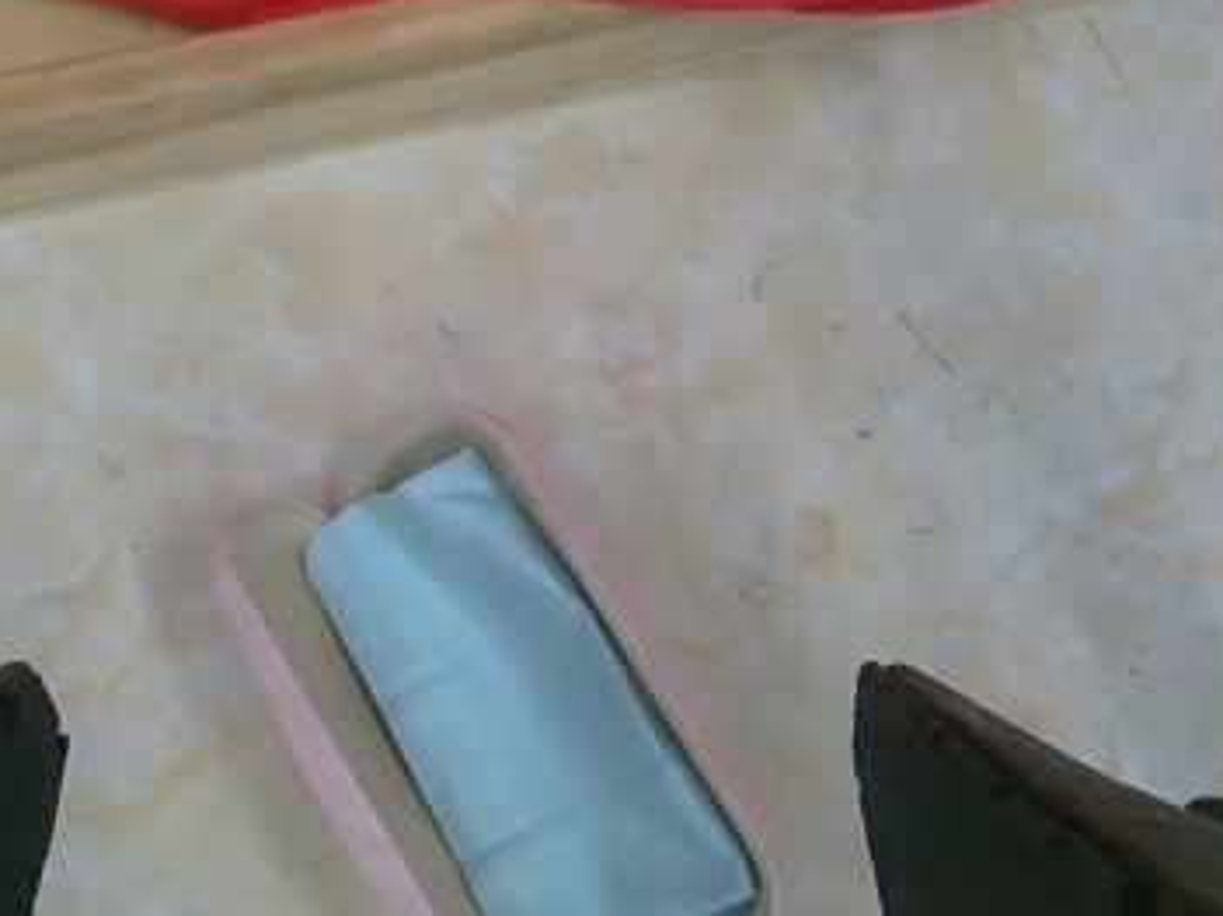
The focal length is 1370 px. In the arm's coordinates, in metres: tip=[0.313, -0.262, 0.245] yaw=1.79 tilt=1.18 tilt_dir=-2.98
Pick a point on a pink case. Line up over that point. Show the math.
Pink case: pixel (336, 733)
Going straight down, the gripper lands at: (354, 835)
Offset right in the image ≈ -0.005 m
Offset up in the image ≈ 0.024 m
Image right, in the arm's axes = (cos(yaw), sin(yaw)) = (cos(1.79), sin(1.79)) = (-0.217, 0.976)
Image up, in the arm's axes = (-sin(yaw), cos(yaw)) = (-0.976, -0.217)
Move = offset right × image right + offset up × image up = -0.005 × (-0.217, 0.976) + 0.024 × (-0.976, -0.217) = (-0.022, -0.010) m
Target = tip + move = (0.313, -0.262) + (-0.022, -0.010) = (0.291, -0.272) m
Distance to move = √((-0.022)² + (-0.010)²) = 0.024 m
Lined up already (within 0.02 m)? 0.024 ≥ 0.02, so no
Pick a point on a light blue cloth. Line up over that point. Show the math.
Light blue cloth: pixel (597, 855)
Going straight down, the gripper lands at: (354, 835)
Offset right in the image ≈ 0.066 m
Offset up in the image ≈ -0.001 m
Image right, in the arm's axes = (cos(yaw), sin(yaw)) = (cos(1.79), sin(1.79)) = (-0.217, 0.976)
Image up, in the arm's axes = (-sin(yaw), cos(yaw)) = (-0.976, -0.217)
Move = offset right × image right + offset up × image up = 0.066 × (-0.217, 0.976) + (-0.001) × (-0.976, -0.217) = (-0.013, 0.065) m
Target = tip + move = (0.313, -0.262) + (-0.013, 0.065) = (0.300, -0.197) m
Distance to move = √((-0.013)² + 0.065²) = 0.066 m
Lined up already (within 0.02 m)? 0.066 ≥ 0.02, so no
